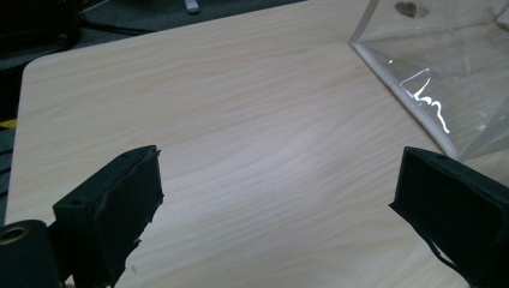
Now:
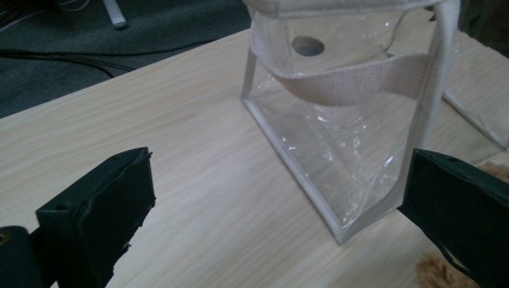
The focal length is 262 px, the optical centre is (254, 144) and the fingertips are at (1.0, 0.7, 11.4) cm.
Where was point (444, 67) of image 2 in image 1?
out of view
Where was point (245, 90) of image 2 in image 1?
[356, 34]
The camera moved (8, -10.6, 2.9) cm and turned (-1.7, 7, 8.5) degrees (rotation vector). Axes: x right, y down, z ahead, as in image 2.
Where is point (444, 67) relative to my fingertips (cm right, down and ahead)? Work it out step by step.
In image 1: out of view, so can't triangulate
Depth ≈ 12.4 cm
Right of the camera = (x - centre x) · depth / focal length = (444 - 254) · 12.4 / 262 = 9.0 cm
Down from the camera = (y - centre y) · depth / focal length = (67 - 144) · 12.4 / 262 = -3.6 cm
From the fingertips = (right, down, depth) - fingertips = (9.0, -3.6, 12.4) - (1.0, 0.7, 11.4) = (8.0, -4.3, 1.0) cm
Is that point where the fingertips would close? no
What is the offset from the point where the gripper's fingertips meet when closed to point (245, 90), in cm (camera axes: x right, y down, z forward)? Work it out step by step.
In image 1: (356, 34)
Lens distortion: small
Corrected for the turn = (356, 34) rotated by (1.7, -7, -8.5) degrees = (305, 18)
Disparity in y = 18 - 90 = -72 px
Pixels from centre = 18 - 144 = -126 px
Depth = (focal length · move down - pixels from centre · move ahead) / disparity = (262 · (-10.6) - (-126) · 2.9) / (-72) = (-2777.2 - (-365.4)) / (-72) = -2411.8 / (-72) = 33.5 cm
Right of the camera = (x - centre x) · depth / focal length = (245 - 254) · 33.5 / 262 = -1.2 cm
Down from the camera = (y - centre y) · depth / focal length = (90 - 144) · 33.5 / 262 = -6.9 cm
From the fingertips = (right, down, depth) - fingertips = (-1.2, -6.9, 33.5) - (1.0, 0.7, 11.4) = (-2.2, -7.6, 22.1) cm
Is that point where the fingertips would close? no
